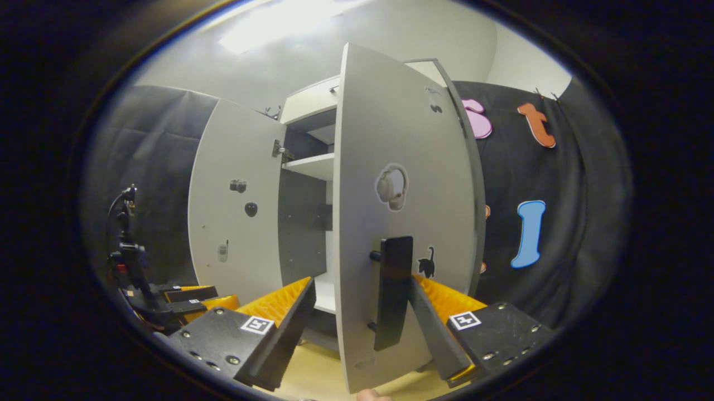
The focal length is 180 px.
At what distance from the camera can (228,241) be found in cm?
33.7

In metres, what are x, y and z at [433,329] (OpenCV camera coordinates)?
(0.043, 0.081, 0.072)

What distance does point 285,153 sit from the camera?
50.7cm

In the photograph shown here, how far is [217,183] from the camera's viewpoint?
309 mm

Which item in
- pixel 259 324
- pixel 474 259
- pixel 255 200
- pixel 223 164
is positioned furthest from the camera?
pixel 255 200

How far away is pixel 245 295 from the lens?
35.8 centimetres

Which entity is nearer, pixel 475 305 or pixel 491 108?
pixel 475 305

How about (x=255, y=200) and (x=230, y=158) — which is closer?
(x=230, y=158)

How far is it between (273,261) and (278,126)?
1.532 ft

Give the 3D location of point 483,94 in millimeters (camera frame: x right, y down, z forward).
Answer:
(576, -574, 511)

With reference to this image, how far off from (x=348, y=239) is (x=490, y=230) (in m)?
0.603

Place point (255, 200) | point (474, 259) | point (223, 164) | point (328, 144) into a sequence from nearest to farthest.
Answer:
point (474, 259)
point (223, 164)
point (255, 200)
point (328, 144)

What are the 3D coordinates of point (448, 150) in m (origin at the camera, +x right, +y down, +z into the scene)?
(0.136, -0.094, 0.234)

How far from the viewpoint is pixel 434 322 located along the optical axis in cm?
7.3

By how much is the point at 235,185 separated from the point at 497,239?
2.710ft

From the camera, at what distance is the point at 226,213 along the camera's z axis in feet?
1.100

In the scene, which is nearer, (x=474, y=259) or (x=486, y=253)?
(x=474, y=259)

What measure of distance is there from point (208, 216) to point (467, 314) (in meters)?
0.452

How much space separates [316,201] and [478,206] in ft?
1.832

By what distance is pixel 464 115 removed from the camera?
10.63 inches

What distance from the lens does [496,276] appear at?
0.466 metres

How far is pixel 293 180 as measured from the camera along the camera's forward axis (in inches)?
21.91

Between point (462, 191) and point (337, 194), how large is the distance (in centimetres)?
20.5
